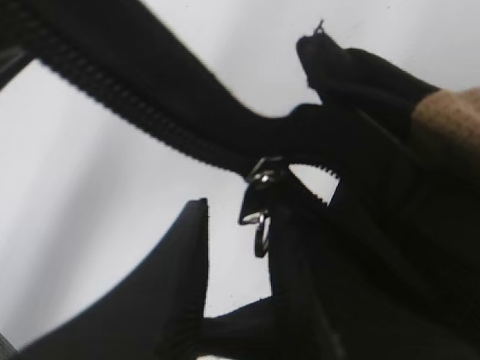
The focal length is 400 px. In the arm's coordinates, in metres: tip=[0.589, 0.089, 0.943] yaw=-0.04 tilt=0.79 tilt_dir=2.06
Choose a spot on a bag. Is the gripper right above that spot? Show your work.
Bag: at (368, 285)
Spot straight below the gripper: (354, 236)
Gap right in the picture ≈ 0.040 m
Gap up in the picture ≈ -0.011 m
Picture right, in the arm's axes = (cos(yaw), sin(yaw)) = (cos(-0.04), sin(-0.04)) = (0.999, -0.040)
Picture up, in the arm's axes = (-sin(yaw), cos(yaw)) = (0.040, 0.999)
Move = gap right * picture right + gap up * picture up = 0.040 * (0.999, -0.040) + (-0.011) * (0.040, 0.999) = (0.040, -0.013) m
Goal = tip + move = (0.589, 0.089) + (0.040, -0.013) = (0.629, 0.076) m
Distance to move = sqrt(0.040^2 + (-0.013)^2) = 0.042 m
Lined up (within 0.02 m)? 0.042 >= 0.02, so no
